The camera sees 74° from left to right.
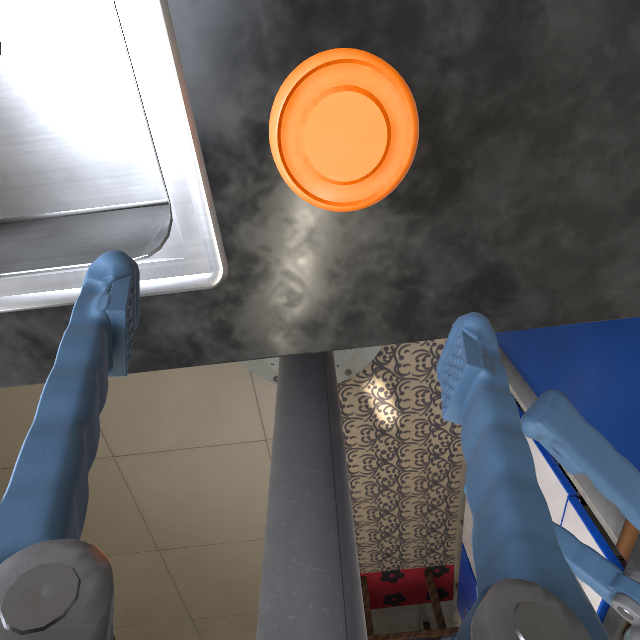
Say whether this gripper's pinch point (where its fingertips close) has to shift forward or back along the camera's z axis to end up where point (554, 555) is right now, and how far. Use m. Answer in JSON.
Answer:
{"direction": "back", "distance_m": 0.091}

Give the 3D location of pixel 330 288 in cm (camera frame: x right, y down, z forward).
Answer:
(1.1, -3.2, 42.8)

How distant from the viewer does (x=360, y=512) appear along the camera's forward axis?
73.76 inches

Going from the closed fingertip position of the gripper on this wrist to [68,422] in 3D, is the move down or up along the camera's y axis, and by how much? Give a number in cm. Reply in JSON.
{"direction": "down", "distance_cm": 2.3}

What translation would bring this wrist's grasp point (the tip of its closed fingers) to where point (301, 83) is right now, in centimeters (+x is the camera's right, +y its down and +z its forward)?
(-0.2, -13.0, 6.1)

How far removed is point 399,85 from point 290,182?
8.1 centimetres

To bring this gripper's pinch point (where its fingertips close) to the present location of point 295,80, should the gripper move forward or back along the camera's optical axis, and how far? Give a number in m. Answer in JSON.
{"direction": "forward", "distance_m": 0.058}

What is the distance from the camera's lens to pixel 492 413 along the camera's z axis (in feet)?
0.413

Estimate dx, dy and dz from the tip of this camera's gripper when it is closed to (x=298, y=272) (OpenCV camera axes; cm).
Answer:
(-1.2, -4.5, 24.2)

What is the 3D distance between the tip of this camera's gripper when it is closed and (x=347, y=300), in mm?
262

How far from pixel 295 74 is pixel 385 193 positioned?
8.4 cm

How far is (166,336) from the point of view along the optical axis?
447 mm

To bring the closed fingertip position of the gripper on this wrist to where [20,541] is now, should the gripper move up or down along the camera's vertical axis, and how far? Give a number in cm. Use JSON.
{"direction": "down", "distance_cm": 3.7}

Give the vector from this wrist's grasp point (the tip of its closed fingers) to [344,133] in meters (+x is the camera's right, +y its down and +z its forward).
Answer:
(0.023, -0.106, 0.070)

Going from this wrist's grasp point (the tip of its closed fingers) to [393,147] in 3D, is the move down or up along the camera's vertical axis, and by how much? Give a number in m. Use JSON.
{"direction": "up", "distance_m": 0.102}

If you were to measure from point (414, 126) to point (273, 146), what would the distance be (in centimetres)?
8.3

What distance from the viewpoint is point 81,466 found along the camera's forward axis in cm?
8.5

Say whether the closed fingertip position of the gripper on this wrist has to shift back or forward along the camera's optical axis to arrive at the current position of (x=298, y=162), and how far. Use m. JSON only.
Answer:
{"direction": "forward", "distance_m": 0.081}

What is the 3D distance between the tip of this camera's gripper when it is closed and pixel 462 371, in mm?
68

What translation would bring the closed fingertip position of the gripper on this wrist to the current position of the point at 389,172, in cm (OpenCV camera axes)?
(5.1, -8.9, 8.6)
